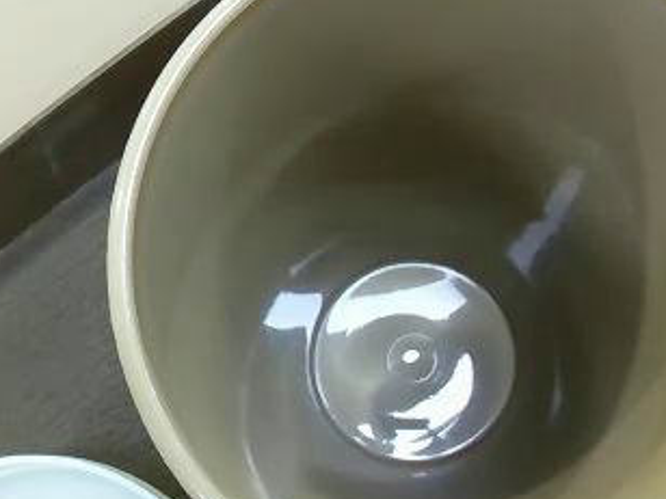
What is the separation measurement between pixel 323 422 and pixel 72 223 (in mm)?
106

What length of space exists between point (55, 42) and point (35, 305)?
9.7 cm

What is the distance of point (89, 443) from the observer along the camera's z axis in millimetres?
233

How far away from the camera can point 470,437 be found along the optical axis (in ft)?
0.70

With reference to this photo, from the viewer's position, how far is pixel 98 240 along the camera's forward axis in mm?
246

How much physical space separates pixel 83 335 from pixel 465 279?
12.0 cm

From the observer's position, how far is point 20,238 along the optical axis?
9.60 inches

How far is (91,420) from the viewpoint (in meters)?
0.23

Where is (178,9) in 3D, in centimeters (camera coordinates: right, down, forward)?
(-5.2, -8.3, 25.8)

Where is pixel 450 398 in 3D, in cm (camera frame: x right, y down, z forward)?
(3.3, 4.1, 21.5)

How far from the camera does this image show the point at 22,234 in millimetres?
244

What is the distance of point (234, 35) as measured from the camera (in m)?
0.12

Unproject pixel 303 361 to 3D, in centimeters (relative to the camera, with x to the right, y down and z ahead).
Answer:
(-0.8, 3.1, 21.2)

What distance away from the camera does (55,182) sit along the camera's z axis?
246 millimetres

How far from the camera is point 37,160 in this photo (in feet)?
0.79

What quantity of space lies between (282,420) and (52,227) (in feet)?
0.34
